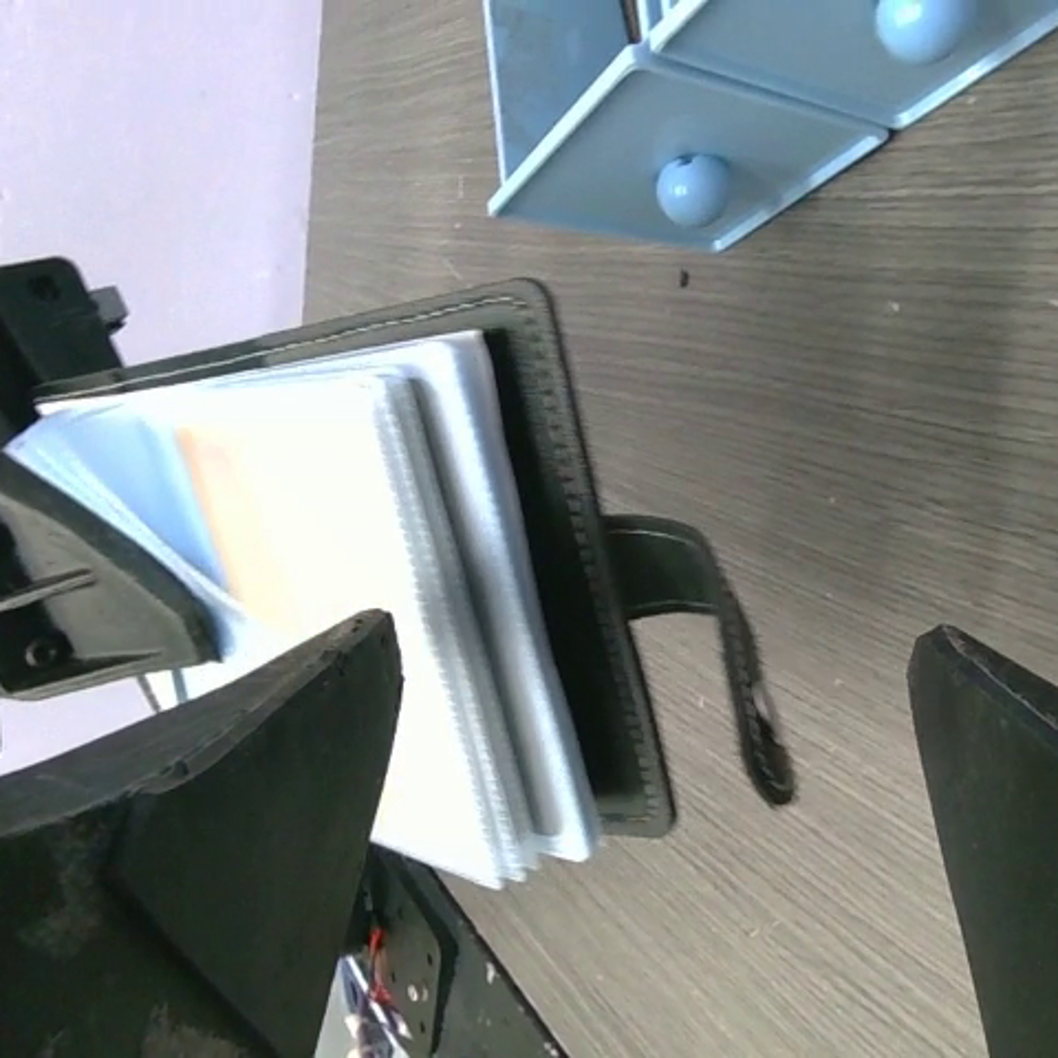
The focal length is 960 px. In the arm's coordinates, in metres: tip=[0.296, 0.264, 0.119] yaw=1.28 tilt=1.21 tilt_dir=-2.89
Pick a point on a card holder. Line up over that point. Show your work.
Card holder: pixel (624, 567)
Spot straight below the gripper: (1036, 623)
Gap right in the image ≈ -0.012 m
Gap up in the image ≈ 0.012 m
Image right, in the arm's axes = (cos(yaw), sin(yaw)) = (cos(1.28), sin(1.28)) = (0.287, 0.958)
Image up, in the arm's axes = (-sin(yaw), cos(yaw)) = (-0.958, 0.287)
Move = gap right * image right + gap up * image up = -0.012 * (0.287, 0.958) + 0.012 * (-0.958, 0.287) = (-0.015, -0.008) m
Target = tip + move = (0.296, 0.264) + (-0.015, -0.008) = (0.281, 0.256) m
Distance to move = sqrt((-0.015)^2 + (-0.008)^2) = 0.017 m
Lined up already (within 0.02 m)? 0.017 < 0.02, so yes
